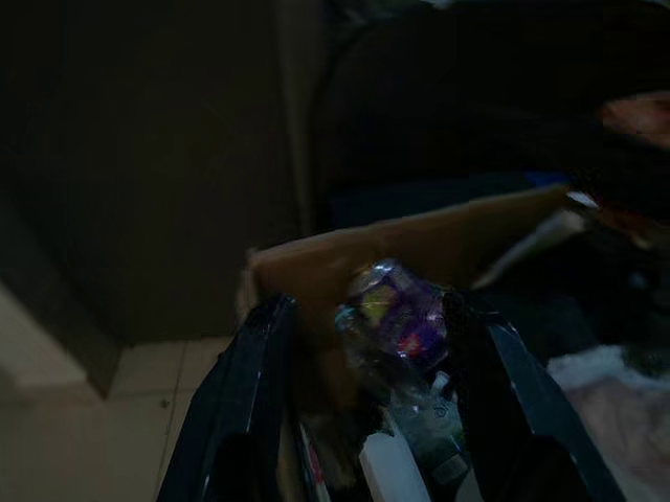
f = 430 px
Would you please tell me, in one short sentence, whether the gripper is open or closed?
The gripper is open.
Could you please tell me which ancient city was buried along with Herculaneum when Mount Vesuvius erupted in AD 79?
Pompeii
Which one is farther, camera-wise: the spot at pixel <424, 238> or the spot at pixel <326, 162>?
spot at pixel <326, 162>
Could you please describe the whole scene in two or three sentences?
This is a dim view looking down past two dark gripper fingers at an open cardboard box holding assorted items, including something shiny and purple and a white object. Pale tiled floor is visible at the lower left, with a dark upright surface behind it. The right side is cluttered and hard to make out in the low light.
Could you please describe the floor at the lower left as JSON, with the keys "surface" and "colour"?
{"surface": "tiled floor", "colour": "pale"}
